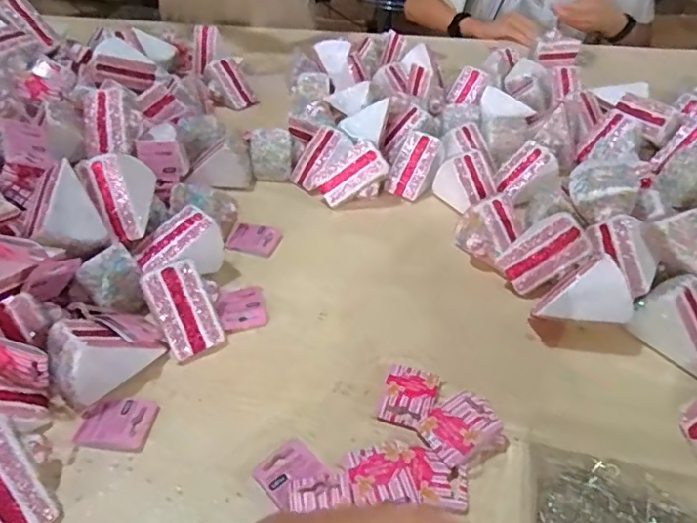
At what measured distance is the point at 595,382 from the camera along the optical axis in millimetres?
493

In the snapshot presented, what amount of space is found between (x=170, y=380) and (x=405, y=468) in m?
0.21

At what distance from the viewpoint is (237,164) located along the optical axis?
0.68 meters

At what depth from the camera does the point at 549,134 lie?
0.73m

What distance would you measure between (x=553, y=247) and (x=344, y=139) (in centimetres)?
28.7

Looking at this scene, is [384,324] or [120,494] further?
[384,324]

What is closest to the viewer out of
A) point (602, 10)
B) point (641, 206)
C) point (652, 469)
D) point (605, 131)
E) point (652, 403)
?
point (652, 469)

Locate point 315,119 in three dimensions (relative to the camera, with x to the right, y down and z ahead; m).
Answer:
(-0.045, -0.197, 0.766)

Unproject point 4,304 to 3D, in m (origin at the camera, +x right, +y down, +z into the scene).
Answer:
(-0.258, 0.033, 0.414)

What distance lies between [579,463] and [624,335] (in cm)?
16.9

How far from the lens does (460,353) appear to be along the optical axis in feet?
1.72

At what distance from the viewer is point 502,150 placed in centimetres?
75.9

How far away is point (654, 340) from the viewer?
0.53 m

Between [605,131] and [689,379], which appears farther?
[605,131]

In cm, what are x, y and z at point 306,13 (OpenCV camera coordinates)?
(-9.3, -54.3, 120.4)

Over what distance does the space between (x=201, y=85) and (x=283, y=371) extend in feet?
1.77

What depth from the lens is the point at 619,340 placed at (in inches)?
21.21

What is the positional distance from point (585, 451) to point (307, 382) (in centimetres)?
23.3

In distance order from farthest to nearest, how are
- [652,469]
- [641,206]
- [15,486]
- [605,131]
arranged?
[605,131]
[641,206]
[652,469]
[15,486]

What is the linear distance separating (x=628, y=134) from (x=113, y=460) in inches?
29.20

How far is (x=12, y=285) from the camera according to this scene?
1.463 feet

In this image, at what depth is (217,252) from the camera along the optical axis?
1.852 ft

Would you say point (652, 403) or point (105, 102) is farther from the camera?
point (105, 102)
